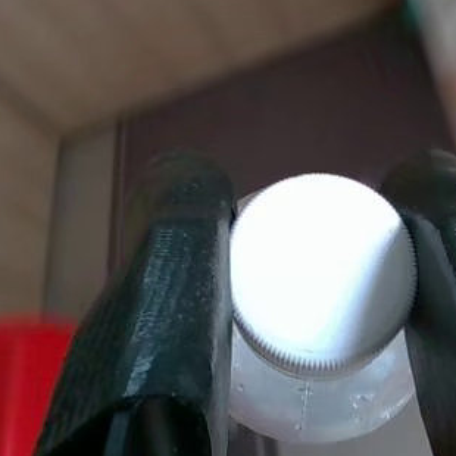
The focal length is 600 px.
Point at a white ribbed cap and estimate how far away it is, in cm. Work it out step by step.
Location: (322, 269)
Opposite edges: (323, 174), (323, 374)
Span in pixels = 374 - 174 = 200 px
Physical span: about 2.7 cm
Depth = focal length * physical span / span in pixels = 600 * 2.7 / 200 = 8.1 cm
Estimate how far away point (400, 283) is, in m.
0.080
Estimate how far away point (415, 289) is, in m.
0.081
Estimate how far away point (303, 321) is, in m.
0.078
